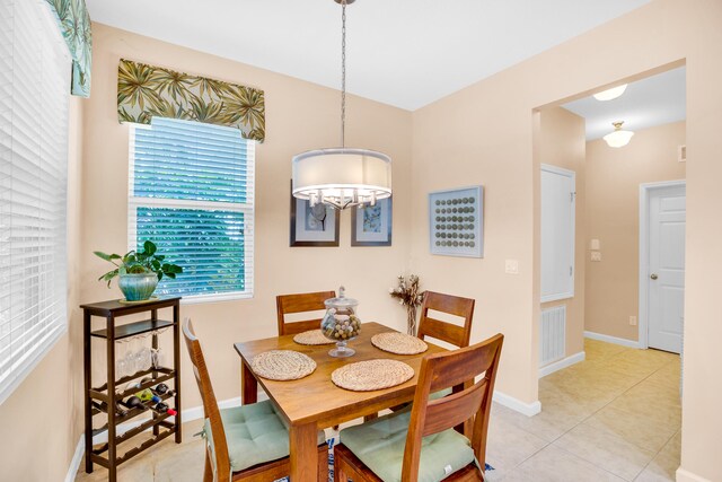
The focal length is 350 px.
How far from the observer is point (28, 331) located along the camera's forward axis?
138 centimetres

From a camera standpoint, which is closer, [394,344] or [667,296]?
[394,344]

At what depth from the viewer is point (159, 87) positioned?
239cm

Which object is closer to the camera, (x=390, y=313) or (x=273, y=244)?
(x=273, y=244)

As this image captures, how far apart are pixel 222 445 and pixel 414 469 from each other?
0.71 meters

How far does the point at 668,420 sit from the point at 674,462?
616mm

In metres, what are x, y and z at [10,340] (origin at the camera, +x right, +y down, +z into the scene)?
(-1.22, 0.35, 1.22)

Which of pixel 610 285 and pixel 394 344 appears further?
pixel 610 285

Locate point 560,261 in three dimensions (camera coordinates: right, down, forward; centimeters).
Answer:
(208, 21, 365)

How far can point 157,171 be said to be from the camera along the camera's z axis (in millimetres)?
2471

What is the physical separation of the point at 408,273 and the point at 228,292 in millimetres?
1905

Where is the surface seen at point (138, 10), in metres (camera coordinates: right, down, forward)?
(-1.38, -1.43, 2.16)

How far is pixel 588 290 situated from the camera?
16.0 ft

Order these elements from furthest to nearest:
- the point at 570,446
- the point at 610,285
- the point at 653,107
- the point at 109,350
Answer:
the point at 610,285, the point at 653,107, the point at 570,446, the point at 109,350

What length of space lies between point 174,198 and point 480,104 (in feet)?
8.69

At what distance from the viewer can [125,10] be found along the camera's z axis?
2160 mm

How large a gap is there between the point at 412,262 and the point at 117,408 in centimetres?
277

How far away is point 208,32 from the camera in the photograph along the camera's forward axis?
2.39 m

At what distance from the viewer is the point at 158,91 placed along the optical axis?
93.9 inches

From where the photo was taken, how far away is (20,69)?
1290 millimetres

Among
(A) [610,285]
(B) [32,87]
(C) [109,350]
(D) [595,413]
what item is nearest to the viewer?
(B) [32,87]

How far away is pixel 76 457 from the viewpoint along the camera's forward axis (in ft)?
6.65

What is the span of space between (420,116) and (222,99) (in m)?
2.05
